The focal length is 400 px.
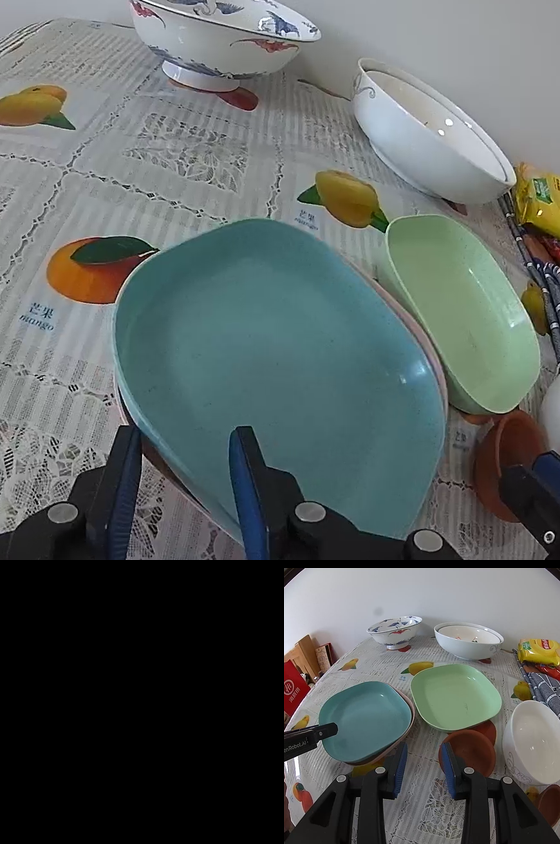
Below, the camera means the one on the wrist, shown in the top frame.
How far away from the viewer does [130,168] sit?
227mm

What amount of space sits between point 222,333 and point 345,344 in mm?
63

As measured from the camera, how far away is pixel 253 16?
0.36 meters

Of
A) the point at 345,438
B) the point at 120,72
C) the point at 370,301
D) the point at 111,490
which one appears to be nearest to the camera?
the point at 111,490

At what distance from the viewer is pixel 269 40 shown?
0.26 metres

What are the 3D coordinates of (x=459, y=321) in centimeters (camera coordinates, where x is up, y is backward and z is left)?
(-2.6, -27.5, -13.6)

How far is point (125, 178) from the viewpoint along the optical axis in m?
0.22

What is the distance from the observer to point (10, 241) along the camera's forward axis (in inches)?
6.54

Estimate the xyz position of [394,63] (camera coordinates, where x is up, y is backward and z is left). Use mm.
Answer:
(269, -429, -157)

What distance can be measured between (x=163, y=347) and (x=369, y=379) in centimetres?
9.9

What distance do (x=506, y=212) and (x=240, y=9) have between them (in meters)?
0.40

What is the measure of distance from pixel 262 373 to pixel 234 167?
0.16 meters

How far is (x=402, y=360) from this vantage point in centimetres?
19.1

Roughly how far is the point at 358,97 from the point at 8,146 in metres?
0.29

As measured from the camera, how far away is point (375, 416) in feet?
0.57

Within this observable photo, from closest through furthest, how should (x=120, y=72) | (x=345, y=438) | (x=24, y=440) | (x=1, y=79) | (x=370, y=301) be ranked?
(x=24, y=440), (x=345, y=438), (x=370, y=301), (x=1, y=79), (x=120, y=72)

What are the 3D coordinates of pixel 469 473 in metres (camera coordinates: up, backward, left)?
(-0.110, -0.204, -0.124)

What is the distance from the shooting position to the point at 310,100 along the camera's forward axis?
0.40 metres

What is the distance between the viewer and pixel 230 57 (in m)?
0.28

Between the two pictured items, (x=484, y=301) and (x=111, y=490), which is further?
(x=484, y=301)

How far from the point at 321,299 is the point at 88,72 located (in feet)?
0.92

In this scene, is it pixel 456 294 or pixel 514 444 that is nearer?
pixel 514 444

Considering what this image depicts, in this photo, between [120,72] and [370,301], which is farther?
[120,72]
